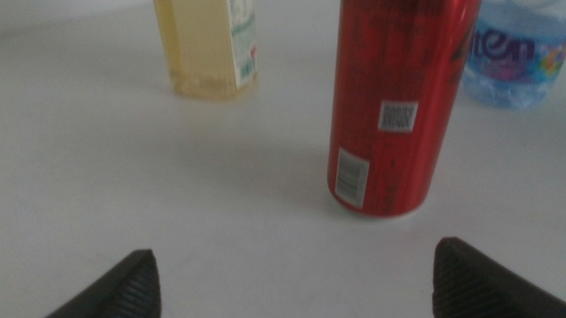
| the can @ (396,101)–the surface at (458,296) distance (cm) | 10.5 |
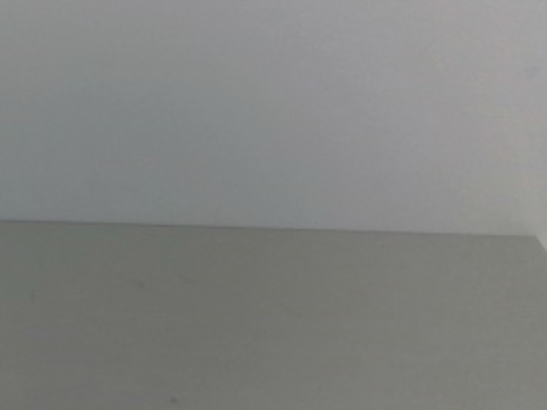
| the surface at (265,26)–the surface at (244,155) distance (cm) | 8.8 |
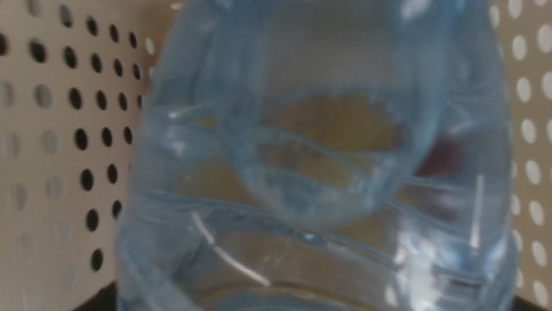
| the surface at (11,119)–the surface at (109,246) distance (cm) | 7.8 |
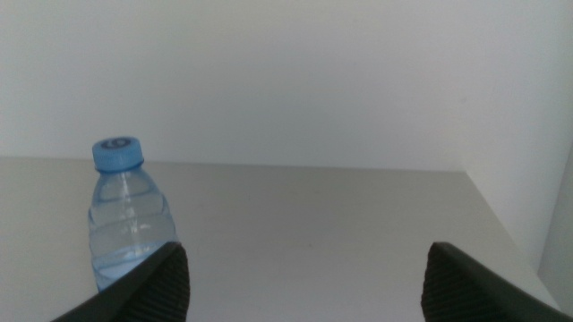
| the surface at (208,159)–the bottle @ (128,219) distance (cm) | 38.1 |
